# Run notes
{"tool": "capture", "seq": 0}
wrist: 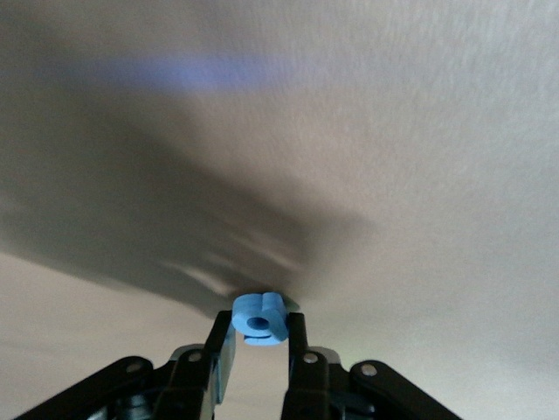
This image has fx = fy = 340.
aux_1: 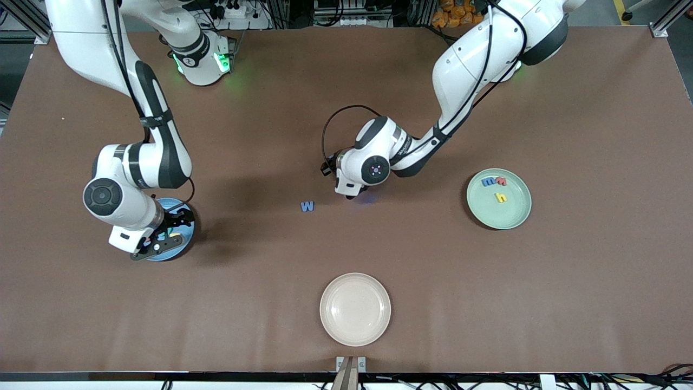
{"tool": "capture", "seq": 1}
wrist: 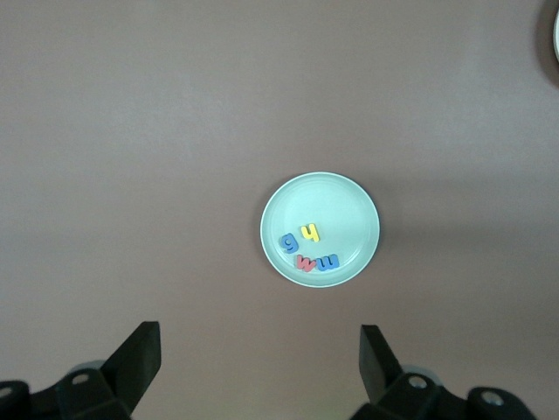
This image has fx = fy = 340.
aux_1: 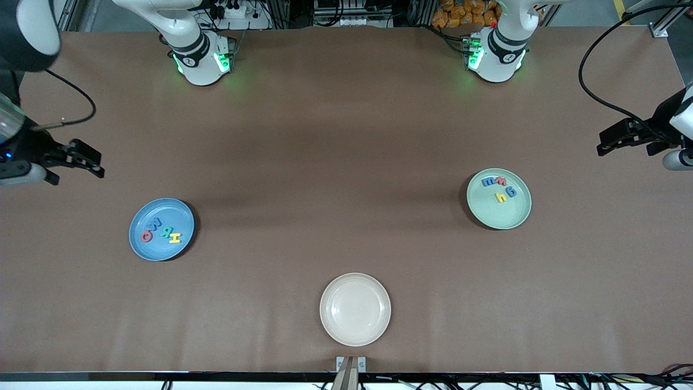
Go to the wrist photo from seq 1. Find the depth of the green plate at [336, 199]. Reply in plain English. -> 58cm from the camera.
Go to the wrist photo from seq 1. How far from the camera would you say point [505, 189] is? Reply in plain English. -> I'd say 58cm.
